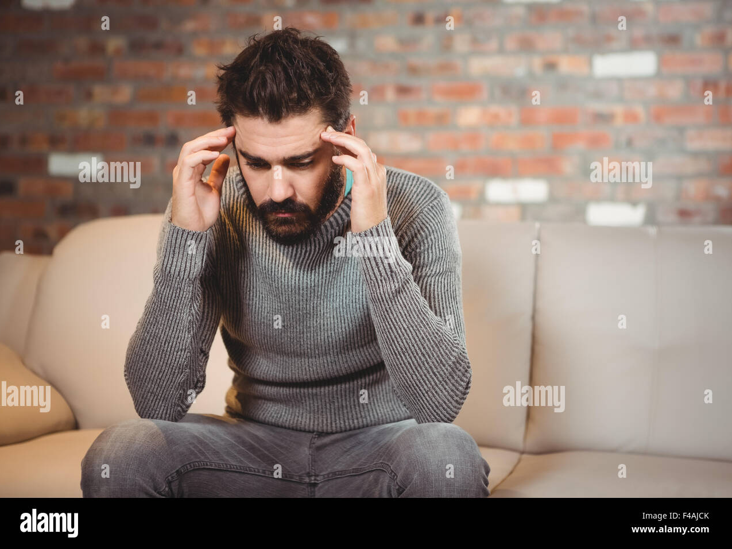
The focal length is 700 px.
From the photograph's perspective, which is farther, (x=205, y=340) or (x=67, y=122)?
(x=67, y=122)

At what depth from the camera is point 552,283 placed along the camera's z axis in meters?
1.69

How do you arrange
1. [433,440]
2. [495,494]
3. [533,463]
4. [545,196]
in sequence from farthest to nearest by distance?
[545,196], [533,463], [495,494], [433,440]

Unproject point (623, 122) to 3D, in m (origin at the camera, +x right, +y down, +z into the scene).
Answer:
(0.79, -0.47, 2.15)

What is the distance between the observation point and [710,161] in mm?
2127

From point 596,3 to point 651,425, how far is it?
51.3 inches

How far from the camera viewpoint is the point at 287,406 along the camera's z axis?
1.31m

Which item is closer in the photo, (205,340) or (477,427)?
(205,340)

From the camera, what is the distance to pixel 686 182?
213cm

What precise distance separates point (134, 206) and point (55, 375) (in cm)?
77

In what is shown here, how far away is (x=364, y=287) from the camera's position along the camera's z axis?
131 cm

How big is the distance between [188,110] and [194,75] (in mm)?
119

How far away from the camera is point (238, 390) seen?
4.56ft

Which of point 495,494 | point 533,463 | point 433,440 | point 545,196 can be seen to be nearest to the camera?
point 433,440

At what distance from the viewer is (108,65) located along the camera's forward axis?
2350 mm

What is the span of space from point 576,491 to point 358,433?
423mm

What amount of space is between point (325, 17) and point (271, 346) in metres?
1.36

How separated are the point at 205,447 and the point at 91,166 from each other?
153 centimetres

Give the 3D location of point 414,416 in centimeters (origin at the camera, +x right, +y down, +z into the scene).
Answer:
(8, 25, 121)

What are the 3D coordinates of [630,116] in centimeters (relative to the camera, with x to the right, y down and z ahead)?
(81, -48, 214)

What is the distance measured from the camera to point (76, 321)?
1.78 meters

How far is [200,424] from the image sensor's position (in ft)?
4.03
